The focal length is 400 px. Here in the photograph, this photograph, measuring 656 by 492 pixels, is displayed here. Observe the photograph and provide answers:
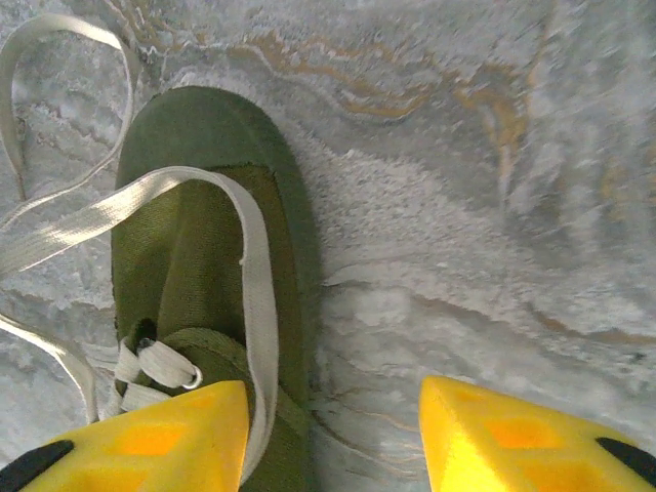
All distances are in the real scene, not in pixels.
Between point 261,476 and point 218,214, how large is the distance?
90mm

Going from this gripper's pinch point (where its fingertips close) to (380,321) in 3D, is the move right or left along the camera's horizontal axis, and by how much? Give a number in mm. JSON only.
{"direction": "right", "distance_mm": 20}

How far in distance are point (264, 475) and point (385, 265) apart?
0.286ft

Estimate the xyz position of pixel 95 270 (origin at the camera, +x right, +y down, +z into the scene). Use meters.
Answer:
(-0.140, 0.014, 0.237)

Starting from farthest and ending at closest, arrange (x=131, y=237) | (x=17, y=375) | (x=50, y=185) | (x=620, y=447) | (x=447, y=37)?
(x=17, y=375) → (x=50, y=185) → (x=131, y=237) → (x=447, y=37) → (x=620, y=447)

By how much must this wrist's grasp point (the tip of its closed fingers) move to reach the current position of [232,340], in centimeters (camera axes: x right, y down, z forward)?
(-3.5, -0.3, 4.5)

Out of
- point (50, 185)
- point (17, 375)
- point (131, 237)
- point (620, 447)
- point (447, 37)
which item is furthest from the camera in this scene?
point (17, 375)

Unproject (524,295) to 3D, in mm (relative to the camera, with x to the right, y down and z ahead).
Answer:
(70, 18, 143)

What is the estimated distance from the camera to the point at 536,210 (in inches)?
5.46

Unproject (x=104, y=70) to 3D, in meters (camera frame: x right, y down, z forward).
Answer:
(-0.125, -0.098, 0.220)

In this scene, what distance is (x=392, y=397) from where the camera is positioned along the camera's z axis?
0.167 metres

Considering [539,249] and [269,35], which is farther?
[269,35]

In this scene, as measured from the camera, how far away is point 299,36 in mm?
170

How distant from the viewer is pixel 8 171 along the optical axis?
265 millimetres

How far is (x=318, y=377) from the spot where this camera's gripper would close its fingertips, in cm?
9.1

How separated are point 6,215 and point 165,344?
0.211 m

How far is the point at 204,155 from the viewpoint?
0.481ft

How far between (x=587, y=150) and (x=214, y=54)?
163mm

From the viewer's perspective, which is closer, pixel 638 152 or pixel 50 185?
pixel 638 152

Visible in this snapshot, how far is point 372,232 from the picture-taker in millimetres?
164

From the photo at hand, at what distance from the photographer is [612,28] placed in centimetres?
12.6

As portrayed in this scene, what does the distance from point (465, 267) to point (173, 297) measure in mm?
109

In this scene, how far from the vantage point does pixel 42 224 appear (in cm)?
25.6

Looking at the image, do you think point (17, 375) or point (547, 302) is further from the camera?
point (17, 375)

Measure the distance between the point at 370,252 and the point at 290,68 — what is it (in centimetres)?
8.7

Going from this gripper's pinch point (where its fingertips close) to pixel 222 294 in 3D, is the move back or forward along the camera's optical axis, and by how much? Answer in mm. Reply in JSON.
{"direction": "forward", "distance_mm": 46}

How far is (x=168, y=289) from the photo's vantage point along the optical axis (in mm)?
148
